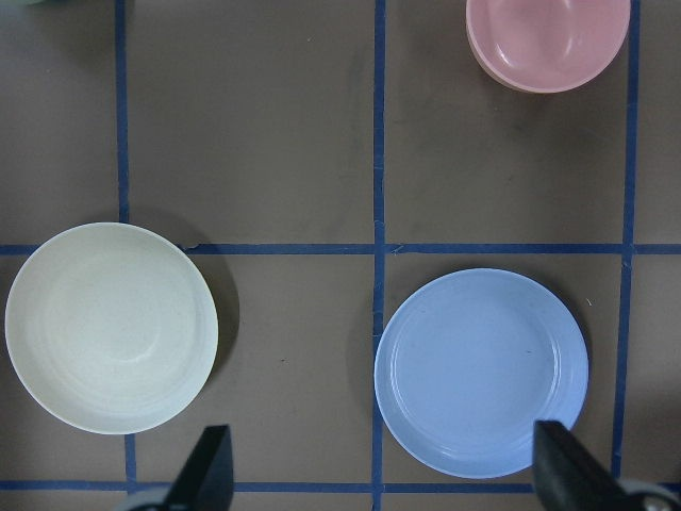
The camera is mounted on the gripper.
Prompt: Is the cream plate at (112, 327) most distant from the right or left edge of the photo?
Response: Right.

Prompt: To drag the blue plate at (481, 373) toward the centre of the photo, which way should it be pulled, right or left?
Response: Left.

